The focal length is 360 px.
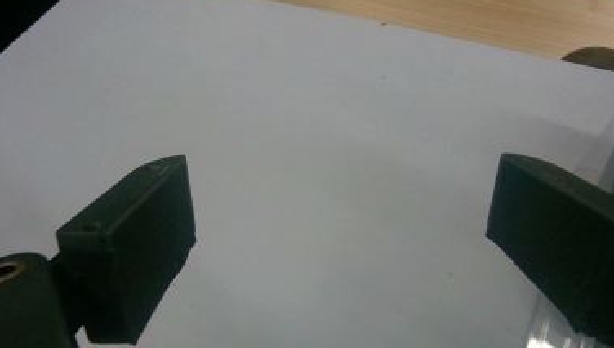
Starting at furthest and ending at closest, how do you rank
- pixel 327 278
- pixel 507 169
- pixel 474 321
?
pixel 327 278 → pixel 474 321 → pixel 507 169

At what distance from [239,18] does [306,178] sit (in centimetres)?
19.5

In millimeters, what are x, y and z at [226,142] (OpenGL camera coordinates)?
(-60, 23, -267)

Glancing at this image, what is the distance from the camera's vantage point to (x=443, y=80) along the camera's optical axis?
0.797ft

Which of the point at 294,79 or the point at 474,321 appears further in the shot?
the point at 294,79

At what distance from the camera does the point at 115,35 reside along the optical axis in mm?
379

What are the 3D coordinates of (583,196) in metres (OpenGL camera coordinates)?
(0.057, -0.005, -0.071)

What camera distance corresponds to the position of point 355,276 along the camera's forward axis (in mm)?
193

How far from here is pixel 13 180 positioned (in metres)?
0.306

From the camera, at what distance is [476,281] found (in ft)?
0.577

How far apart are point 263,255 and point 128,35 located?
297mm

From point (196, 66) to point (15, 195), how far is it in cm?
18.5

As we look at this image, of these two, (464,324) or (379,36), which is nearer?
(464,324)

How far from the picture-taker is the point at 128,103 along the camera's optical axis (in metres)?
0.319

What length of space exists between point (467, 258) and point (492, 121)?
90mm

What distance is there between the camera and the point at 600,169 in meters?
0.184

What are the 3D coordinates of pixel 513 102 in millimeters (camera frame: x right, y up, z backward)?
(131, 45, -220)

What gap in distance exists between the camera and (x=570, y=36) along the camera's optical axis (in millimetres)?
255

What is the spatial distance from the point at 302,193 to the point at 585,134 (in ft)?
0.551

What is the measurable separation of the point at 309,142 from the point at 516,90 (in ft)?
0.455

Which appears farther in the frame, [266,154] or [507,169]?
[266,154]

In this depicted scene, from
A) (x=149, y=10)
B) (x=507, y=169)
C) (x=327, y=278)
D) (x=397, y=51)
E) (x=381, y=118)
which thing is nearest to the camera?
(x=507, y=169)

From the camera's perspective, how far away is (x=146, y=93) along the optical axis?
32.0 cm
